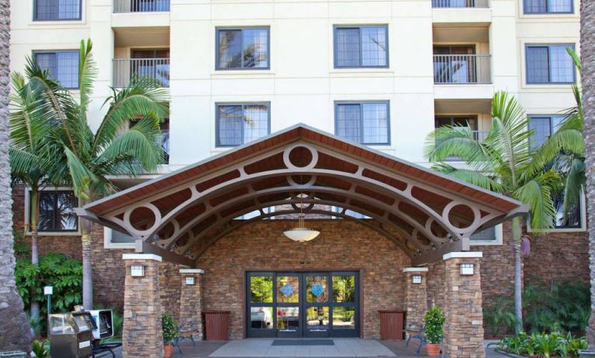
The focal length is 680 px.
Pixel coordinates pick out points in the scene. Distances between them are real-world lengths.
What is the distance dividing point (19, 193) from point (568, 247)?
1751 centimetres

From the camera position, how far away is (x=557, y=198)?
2155 cm

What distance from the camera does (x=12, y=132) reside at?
18.3 metres

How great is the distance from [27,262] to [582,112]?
626 inches

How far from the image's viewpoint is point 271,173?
14047 mm

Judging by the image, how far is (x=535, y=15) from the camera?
2208 cm

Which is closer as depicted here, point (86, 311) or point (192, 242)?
point (86, 311)

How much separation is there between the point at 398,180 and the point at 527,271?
30.6 feet

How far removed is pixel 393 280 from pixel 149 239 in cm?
897

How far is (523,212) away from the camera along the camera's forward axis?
1345 centimetres

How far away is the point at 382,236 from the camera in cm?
2083

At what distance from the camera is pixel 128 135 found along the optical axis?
1797 cm

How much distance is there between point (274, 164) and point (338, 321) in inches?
295

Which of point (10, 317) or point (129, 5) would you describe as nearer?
point (10, 317)

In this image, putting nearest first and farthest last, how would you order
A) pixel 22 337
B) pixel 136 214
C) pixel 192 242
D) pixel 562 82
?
pixel 22 337 < pixel 136 214 < pixel 192 242 < pixel 562 82

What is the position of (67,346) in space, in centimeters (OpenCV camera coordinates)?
(-449, 328, 1318)

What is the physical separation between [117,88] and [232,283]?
23.4 feet

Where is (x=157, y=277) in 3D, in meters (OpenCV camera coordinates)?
(-2.99, 2.09, 14.41)

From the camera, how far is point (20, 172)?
18.8 metres

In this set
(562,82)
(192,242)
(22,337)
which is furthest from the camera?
(562,82)

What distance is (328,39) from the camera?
822 inches

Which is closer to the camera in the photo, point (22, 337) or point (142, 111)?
point (22, 337)

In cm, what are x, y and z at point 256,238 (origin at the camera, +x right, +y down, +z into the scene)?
(-127, 184, 2091)
